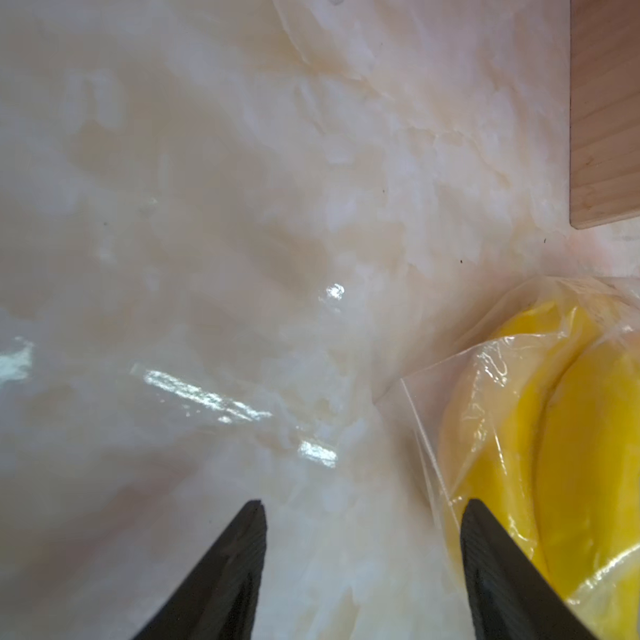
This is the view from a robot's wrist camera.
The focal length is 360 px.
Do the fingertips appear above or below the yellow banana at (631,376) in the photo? below
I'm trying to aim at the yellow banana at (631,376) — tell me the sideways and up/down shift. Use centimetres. right: 10.7, up: 0.1
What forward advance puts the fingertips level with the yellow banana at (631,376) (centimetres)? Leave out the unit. 5.6
